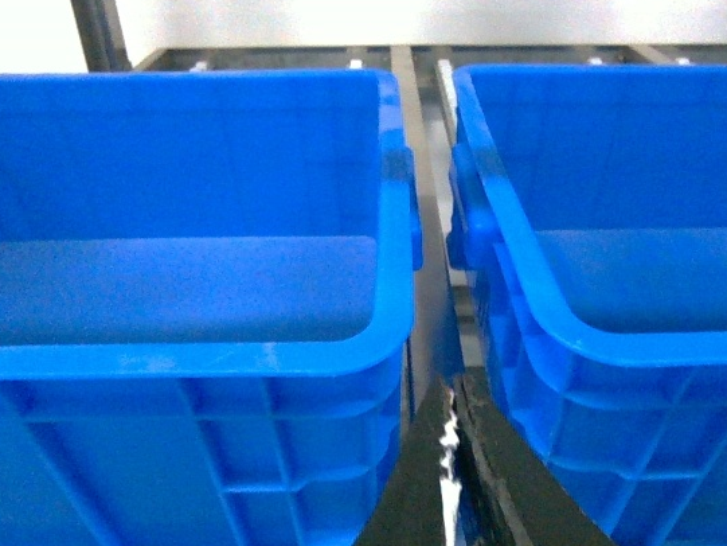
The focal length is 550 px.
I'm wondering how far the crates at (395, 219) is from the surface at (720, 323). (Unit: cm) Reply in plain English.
The estimated distance from the crates at (395, 219) to the surface at (720, 323) is 32.4 cm.

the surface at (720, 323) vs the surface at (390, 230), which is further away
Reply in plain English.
Of the surface at (720, 323) and the surface at (390, 230), the one sitting further away is the surface at (720, 323).

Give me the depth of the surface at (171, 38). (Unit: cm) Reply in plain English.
The surface at (171, 38) lies at roughly 99.4 cm from the camera.

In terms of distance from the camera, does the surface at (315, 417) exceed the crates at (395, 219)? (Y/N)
N

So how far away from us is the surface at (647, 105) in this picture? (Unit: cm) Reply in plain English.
The scene depth at the surface at (647, 105) is 42.8 cm.

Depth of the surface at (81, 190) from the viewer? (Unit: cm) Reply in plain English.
Measured from the camera, the surface at (81, 190) is 49.6 cm away.

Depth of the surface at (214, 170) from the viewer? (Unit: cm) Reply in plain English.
The photo places the surface at (214, 170) at a depth of 47.8 cm.

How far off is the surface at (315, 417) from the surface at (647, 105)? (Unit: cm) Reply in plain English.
The 3D distance between the surface at (647, 105) and the surface at (315, 417) comes to 38.9 cm.

